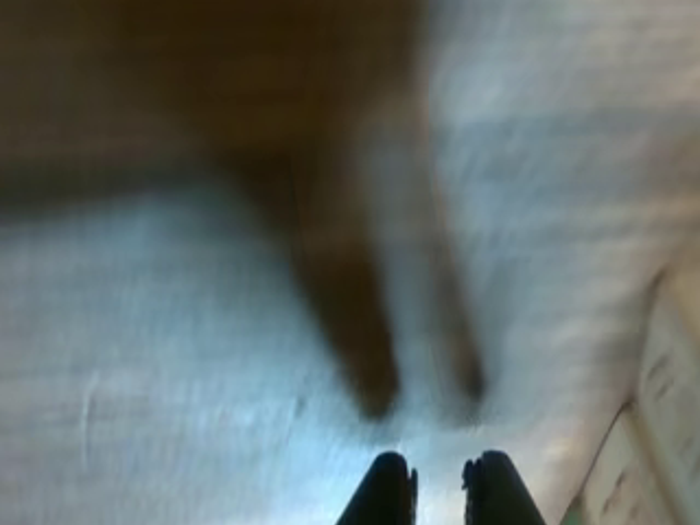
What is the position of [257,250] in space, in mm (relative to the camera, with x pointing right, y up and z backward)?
(-9, 1, -71)

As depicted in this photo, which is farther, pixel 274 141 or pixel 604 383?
pixel 604 383

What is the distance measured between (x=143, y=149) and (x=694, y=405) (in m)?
0.07

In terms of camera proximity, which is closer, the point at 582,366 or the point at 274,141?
the point at 274,141

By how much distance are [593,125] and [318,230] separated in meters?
0.03

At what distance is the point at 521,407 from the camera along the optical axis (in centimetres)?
9.9

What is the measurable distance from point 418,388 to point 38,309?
4.5 cm

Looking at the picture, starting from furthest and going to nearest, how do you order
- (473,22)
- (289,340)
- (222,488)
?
(222,488) > (289,340) > (473,22)

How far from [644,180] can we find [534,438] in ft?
0.17

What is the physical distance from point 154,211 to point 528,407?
0.06 m

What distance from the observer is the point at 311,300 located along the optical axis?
0.254 feet

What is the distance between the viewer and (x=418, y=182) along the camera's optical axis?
6.7cm

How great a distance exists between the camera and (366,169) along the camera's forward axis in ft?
0.21

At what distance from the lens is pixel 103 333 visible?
7.8 cm

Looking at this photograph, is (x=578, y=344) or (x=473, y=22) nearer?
(x=473, y=22)

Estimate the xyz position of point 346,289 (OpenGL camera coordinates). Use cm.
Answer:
(0.0, -0.3, -7.7)

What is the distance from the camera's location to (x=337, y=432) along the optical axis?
98mm

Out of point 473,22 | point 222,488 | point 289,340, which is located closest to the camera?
point 473,22

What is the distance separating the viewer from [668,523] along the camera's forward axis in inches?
3.51

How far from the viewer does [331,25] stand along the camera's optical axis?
0.05 m

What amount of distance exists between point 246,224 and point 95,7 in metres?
0.02

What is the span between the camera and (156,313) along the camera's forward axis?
7.6cm

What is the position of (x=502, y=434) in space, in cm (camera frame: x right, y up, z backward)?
(2.3, -2.5, -10.4)
